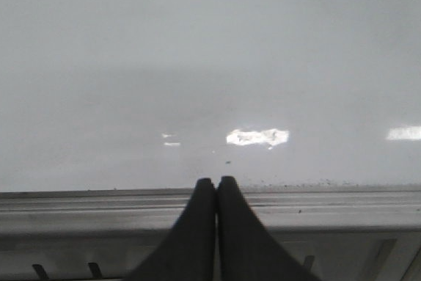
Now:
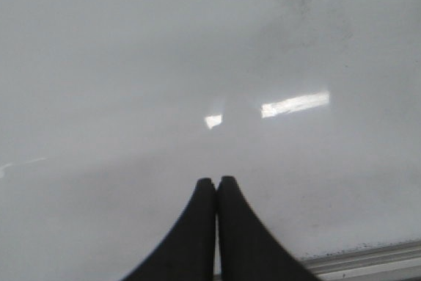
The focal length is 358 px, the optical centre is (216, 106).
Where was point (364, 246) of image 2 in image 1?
[328, 183]
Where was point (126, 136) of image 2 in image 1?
[80, 7]
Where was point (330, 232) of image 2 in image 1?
[292, 162]
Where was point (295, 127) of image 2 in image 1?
[277, 36]
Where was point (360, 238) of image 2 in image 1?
[324, 173]
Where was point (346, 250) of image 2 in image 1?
[307, 184]
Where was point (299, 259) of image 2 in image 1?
[252, 186]
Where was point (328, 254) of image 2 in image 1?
[285, 186]
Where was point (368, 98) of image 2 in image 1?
[361, 20]
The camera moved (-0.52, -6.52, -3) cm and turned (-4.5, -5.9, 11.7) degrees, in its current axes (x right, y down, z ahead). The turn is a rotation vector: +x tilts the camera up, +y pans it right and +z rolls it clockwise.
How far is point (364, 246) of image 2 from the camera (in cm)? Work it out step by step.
In image 1: (328, 183)
Lens distortion: small
Without the rotation = (328, 183) rotated by (4.5, 5.9, -11.7) degrees = (379, 128)
Disparity in y = 128 - 246 = -118 px
Pixels from centre = 128 - 106 = 22 px
Depth = (focal length × move down - pixels from centre × move ahead) / disparity = (358 × (-6.52) - 22 × (-3)) / (-118) = (-2334.16 - (-66)) / (-118) = -2268.16 / (-118) = 19.2 cm
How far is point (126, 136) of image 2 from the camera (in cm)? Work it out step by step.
In image 1: (80, 7)
Lens distortion: small
Without the rotation = (80, 7) rotated by (4.5, 5.9, -11.7) degrees = (99, 6)
Disparity in y = 6 - 136 = -130 px
Pixels from centre = 6 - 106 = -100 px
Depth = (focal length × move down - pixels from centre × move ahead) / disparity = (358 × (-6.52) - (-100) × (-3)) / (-130) = (-2334.16 - 300) / (-130) = -2634.16 / (-130) = 20.3 cm
